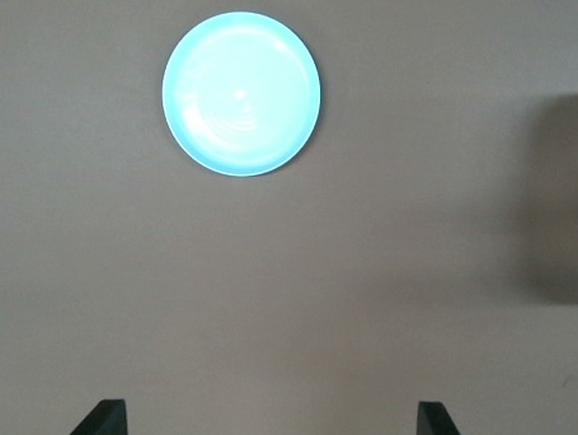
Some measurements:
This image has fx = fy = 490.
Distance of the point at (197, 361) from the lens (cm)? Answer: That's 64.6cm.
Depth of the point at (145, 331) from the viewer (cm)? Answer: The depth is 64.5cm.
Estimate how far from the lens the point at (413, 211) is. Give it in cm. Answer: It's about 60.4cm away.
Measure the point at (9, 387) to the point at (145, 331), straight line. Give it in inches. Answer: Roughly 8.4in.
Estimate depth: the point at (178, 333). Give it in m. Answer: 0.643m.
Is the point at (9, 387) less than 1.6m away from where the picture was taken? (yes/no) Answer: yes
